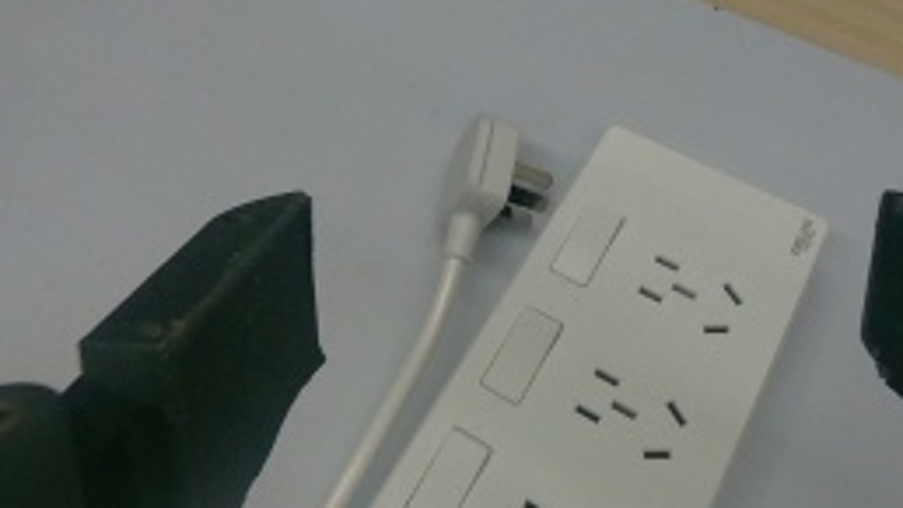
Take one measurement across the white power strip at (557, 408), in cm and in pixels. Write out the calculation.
Real size: about 8.4 cm
Opposite edges: (466, 355), (714, 500)
Size in the image = sqrt((714 - 466)^2 + (500 - 355)^2) = 287 px
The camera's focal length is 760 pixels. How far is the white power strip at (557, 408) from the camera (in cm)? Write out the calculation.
Distance = focal length * real size / size in the image = 760 * 8.4 / 287 = 22.2 cm
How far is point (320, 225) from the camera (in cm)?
29.1
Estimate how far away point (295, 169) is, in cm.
30.3
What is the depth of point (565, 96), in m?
0.317
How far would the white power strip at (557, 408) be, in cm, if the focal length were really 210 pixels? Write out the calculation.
Distance = focal length * real size / size in the image = 210 * 8.4 / 287 = 6.1 cm
